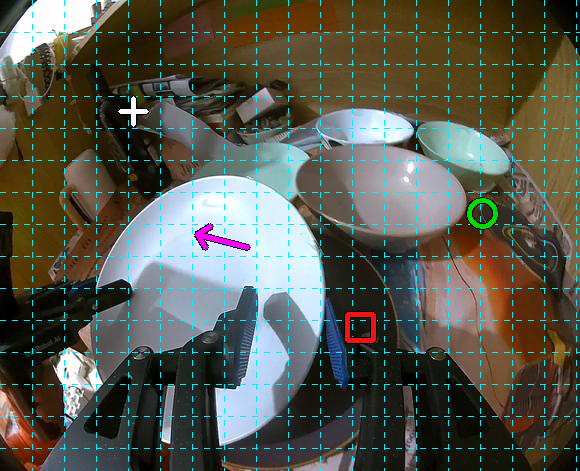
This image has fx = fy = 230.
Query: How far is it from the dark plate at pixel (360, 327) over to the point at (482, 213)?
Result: 9.6 inches
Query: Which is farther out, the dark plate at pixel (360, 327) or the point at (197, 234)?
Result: the point at (197, 234)
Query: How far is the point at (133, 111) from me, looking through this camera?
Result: 11.2 inches
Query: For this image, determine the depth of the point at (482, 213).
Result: 8.0 inches
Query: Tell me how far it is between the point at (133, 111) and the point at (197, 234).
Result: 12.4 inches
